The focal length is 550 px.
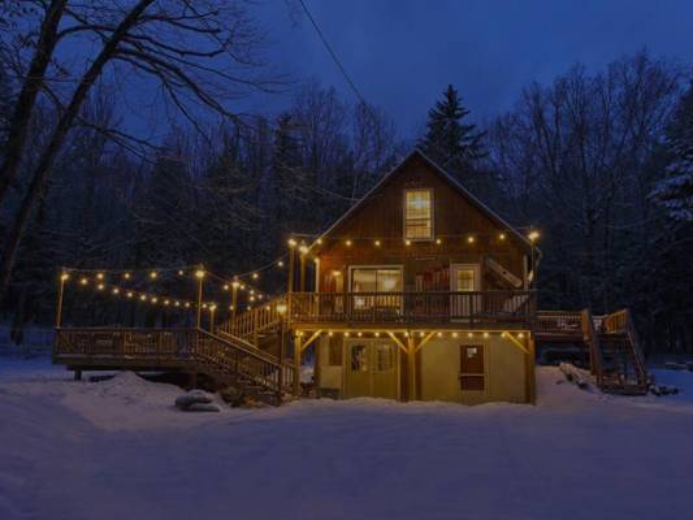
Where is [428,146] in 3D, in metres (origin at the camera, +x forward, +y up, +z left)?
(37.75, 7.83, -5.63)

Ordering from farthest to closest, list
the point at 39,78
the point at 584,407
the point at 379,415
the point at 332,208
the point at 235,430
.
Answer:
the point at 332,208 > the point at 584,407 > the point at 379,415 > the point at 235,430 > the point at 39,78

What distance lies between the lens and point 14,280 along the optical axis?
34.6 metres

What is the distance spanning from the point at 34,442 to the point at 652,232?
124 ft

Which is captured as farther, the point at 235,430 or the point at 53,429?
the point at 235,430

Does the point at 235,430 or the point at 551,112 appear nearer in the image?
the point at 235,430

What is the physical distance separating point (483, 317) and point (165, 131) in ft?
37.2

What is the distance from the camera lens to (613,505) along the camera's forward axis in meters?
5.79

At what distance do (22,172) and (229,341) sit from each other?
20.5m

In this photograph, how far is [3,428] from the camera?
7.40m

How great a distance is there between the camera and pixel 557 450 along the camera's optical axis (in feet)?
28.9

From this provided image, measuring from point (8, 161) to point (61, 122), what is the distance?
1.27 metres

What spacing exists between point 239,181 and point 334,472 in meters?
5.12

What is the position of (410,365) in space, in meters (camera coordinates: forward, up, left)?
(18.07, -3.49, -2.10)

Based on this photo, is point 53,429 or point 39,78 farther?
point 53,429

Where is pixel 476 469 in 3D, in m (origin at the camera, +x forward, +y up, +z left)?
(7.22, -2.76, -1.71)

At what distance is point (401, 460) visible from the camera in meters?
7.75

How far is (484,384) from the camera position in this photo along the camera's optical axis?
19.4 m

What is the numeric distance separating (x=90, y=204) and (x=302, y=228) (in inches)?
545

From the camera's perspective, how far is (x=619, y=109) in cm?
3606

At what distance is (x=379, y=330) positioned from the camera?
700 inches

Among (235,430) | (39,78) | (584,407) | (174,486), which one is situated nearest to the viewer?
(39,78)

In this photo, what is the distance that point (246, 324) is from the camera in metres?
19.7
